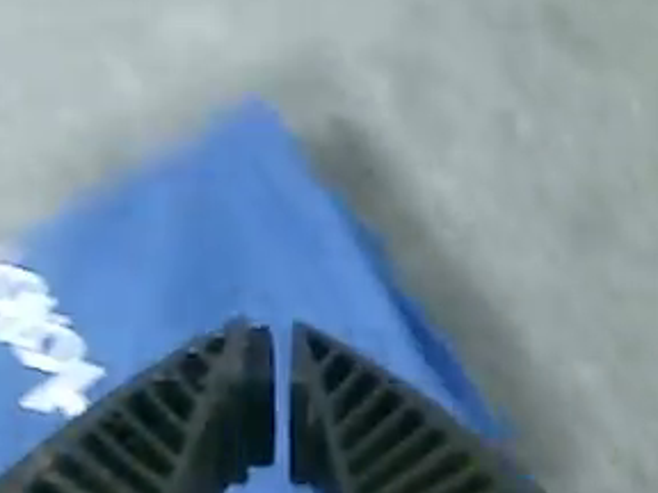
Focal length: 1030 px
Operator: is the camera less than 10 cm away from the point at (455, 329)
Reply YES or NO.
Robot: NO.
